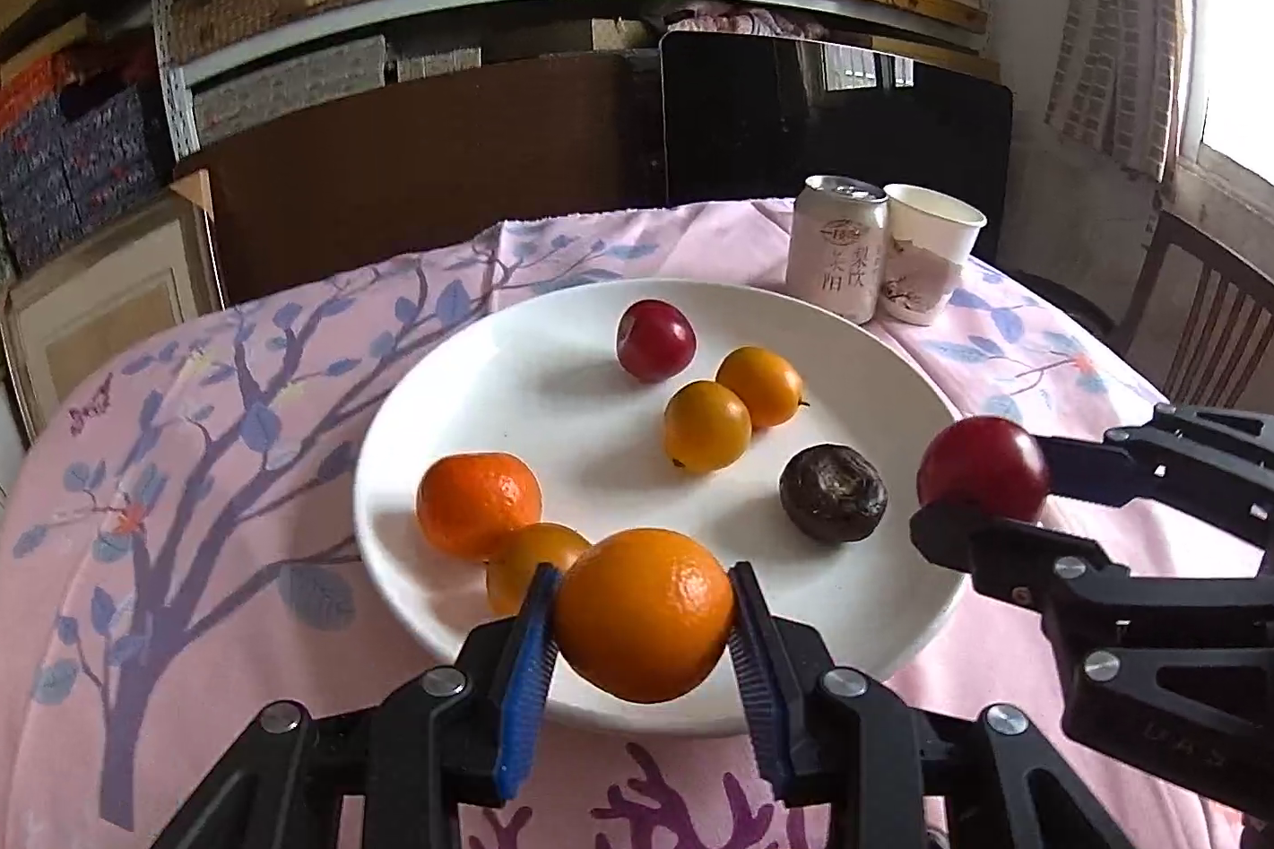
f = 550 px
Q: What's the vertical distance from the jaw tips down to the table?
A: 5.8 centimeters
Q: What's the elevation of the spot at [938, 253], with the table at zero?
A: 5.6 centimeters
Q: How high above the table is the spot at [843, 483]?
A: 2.7 centimeters
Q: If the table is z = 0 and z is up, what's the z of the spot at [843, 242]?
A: 5.7 centimeters
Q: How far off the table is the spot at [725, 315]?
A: 1.9 centimeters
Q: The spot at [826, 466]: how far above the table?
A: 2.8 centimeters
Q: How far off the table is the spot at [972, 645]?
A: 0.0 centimeters
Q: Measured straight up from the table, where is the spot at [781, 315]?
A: 2.4 centimeters
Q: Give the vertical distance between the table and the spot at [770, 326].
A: 1.8 centimeters
